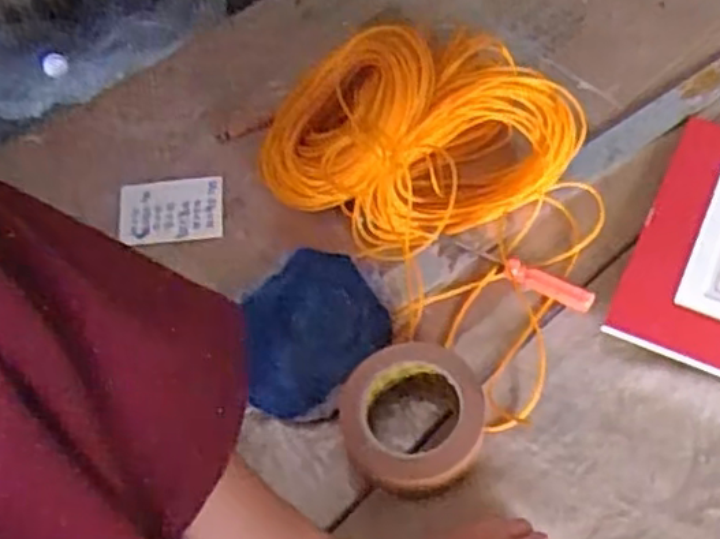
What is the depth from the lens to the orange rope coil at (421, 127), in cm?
83.1
